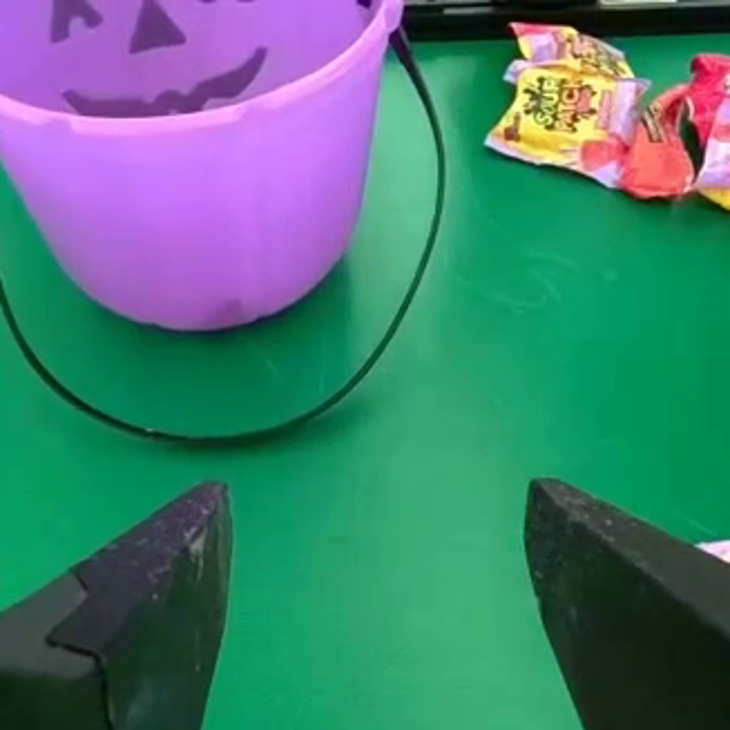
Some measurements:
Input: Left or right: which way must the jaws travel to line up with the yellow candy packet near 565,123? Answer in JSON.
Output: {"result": "right"}
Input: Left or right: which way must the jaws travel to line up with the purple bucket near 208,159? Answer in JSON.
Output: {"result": "left"}
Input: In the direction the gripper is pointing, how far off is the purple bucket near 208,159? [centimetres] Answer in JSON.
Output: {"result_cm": 14.7}
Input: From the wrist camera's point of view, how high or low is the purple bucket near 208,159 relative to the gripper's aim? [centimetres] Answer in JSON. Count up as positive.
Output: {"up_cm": 4.6}
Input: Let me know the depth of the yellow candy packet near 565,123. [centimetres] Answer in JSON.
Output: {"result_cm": 40.0}
